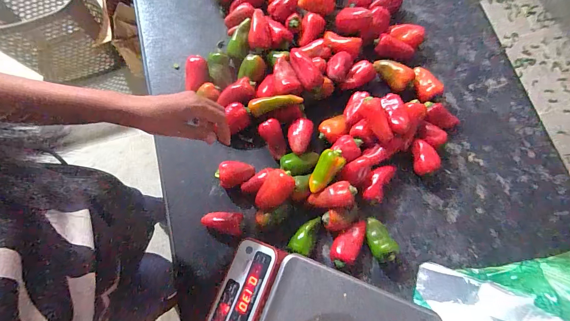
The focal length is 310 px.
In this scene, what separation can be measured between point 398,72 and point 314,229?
0.34m

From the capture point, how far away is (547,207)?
55.2 cm

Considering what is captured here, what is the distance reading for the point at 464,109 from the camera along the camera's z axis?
607mm

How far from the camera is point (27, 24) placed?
3.762 feet

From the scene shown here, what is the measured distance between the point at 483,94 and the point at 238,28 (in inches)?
20.01

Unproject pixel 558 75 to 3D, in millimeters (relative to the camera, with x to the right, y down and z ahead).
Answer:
(1236, -385, 1388)

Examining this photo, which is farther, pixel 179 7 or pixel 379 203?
pixel 179 7

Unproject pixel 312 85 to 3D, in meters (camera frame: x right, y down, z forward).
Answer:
(0.050, -0.139, 0.571)

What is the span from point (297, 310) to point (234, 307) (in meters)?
0.10

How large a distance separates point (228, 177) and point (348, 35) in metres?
0.39

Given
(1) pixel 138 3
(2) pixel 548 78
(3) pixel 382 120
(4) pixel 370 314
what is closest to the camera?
(4) pixel 370 314

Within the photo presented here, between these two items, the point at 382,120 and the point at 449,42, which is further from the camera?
the point at 449,42

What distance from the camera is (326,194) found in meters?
0.52

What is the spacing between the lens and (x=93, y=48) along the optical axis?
1212 millimetres

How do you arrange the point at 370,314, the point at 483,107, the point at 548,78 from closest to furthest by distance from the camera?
the point at 370,314 < the point at 483,107 < the point at 548,78

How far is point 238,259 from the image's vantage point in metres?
0.49

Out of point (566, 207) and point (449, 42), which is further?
point (449, 42)

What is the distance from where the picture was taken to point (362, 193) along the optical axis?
53.7 centimetres

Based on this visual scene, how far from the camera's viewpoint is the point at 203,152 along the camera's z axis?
1.879 ft

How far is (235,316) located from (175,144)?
1.014 ft

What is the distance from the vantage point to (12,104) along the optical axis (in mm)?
340

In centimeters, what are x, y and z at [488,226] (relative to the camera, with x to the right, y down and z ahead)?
(36.3, 11.8, 54.7)

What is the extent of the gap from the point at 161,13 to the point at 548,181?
0.85 metres
